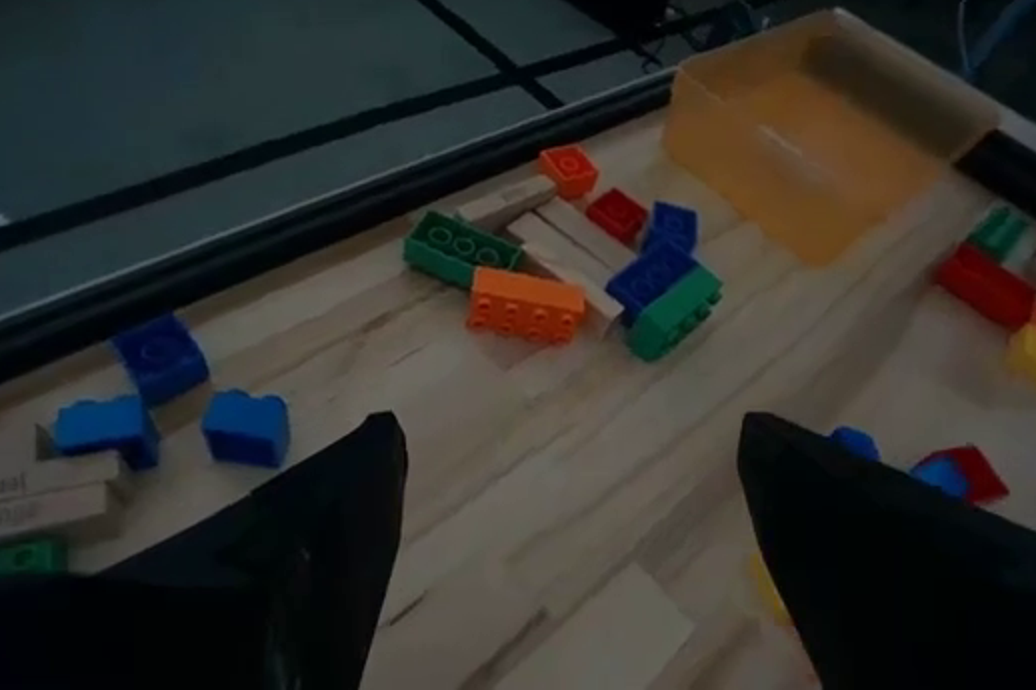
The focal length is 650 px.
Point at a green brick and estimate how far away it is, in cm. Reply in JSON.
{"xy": [449, 247], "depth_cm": 38.9}
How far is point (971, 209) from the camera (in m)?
0.57
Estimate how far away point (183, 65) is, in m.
1.82
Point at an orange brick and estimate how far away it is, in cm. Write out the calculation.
Pixel: (525, 307)
Edges: (470, 295), (581, 318)
Span in pixels = sqrt((581 - 470)^2 + (318 - 295)^2) = 113 px
Real span ≈ 6.4 cm
Distance from the camera = focal length * real span / span in pixels = 650 * 6.4 / 113 = 36.8 cm
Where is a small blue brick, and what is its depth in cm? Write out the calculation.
Pixel: (245, 421)
Edges: (202, 422), (288, 433)
Span in pixels = sqrt((288 - 202)^2 + (433 - 422)^2) = 87 px
Real span ≈ 3.6 cm
Distance from the camera = focal length * real span / span in pixels = 650 * 3.6 / 87 = 26.9 cm
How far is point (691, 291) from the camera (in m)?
0.39
